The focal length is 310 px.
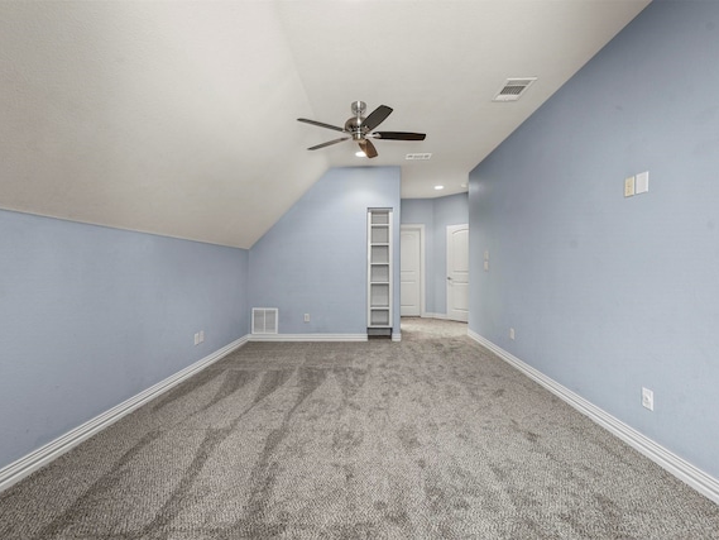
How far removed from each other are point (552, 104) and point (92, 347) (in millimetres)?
4115

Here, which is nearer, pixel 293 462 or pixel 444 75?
pixel 293 462

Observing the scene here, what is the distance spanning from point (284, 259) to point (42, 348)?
3.13 metres

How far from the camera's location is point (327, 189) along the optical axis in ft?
15.4

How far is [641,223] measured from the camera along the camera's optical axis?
74.1 inches

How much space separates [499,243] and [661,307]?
2207mm

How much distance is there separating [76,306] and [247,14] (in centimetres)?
202

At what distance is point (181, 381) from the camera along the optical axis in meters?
2.94

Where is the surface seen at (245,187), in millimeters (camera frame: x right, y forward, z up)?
(-1206, 3243, 869)

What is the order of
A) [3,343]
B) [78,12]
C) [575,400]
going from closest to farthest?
[78,12] < [3,343] < [575,400]

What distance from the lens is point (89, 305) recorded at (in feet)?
6.44

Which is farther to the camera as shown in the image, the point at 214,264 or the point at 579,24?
the point at 214,264

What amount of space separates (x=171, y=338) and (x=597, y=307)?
356 cm

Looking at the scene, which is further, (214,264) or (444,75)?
(214,264)

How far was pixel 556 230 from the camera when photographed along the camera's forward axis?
2739mm

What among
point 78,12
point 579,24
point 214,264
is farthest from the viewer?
point 214,264

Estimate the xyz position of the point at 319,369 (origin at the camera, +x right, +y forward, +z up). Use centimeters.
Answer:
(-44, 333, -109)

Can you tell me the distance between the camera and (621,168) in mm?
2032

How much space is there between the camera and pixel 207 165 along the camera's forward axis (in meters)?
2.50

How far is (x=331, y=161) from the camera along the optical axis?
4443 mm

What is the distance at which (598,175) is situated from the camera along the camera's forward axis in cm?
223

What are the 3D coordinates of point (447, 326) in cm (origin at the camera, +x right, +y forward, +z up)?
(173, 596, -111)

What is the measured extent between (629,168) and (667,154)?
0.24m
